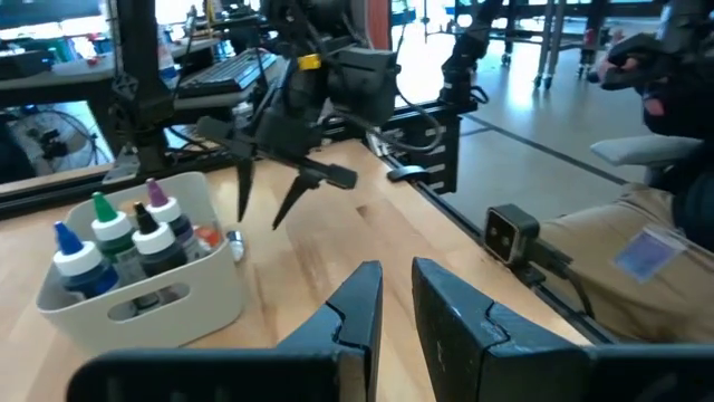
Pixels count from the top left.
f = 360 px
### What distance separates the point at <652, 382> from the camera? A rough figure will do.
approx. 0.04 m

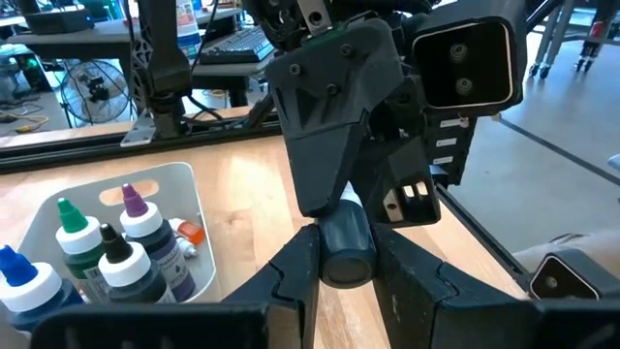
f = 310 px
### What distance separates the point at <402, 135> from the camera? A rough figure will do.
approx. 0.17 m

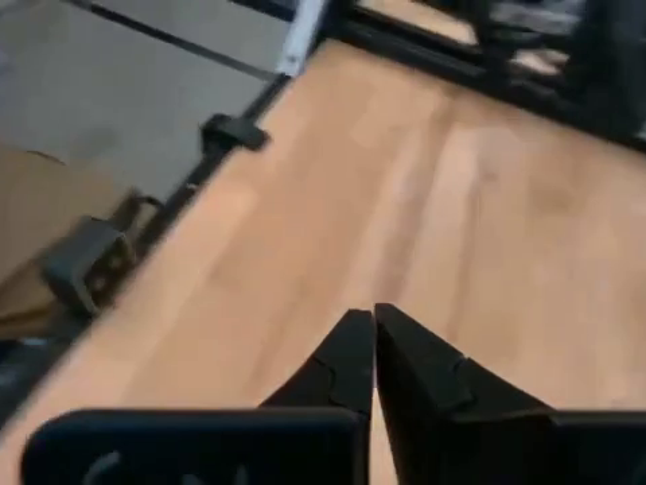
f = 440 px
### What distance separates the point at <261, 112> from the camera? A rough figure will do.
approx. 0.44 m

